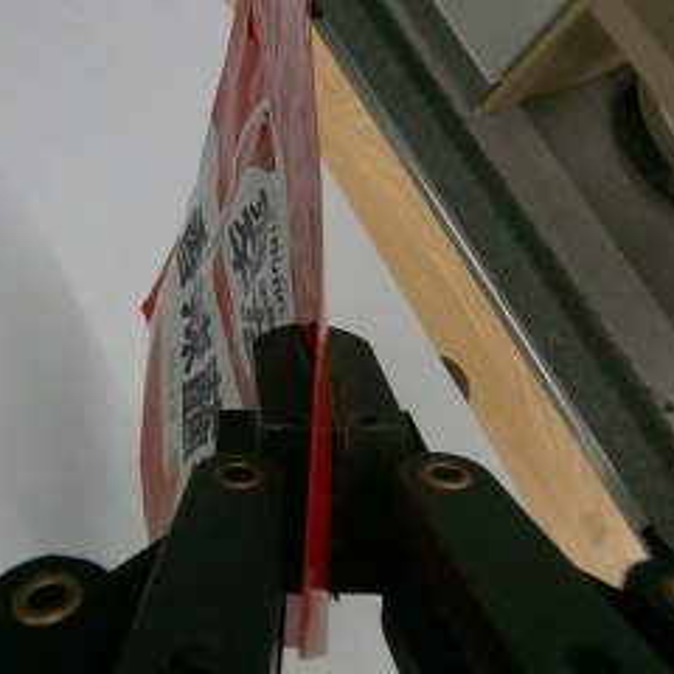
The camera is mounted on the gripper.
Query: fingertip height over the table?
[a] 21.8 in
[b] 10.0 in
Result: [b] 10.0 in
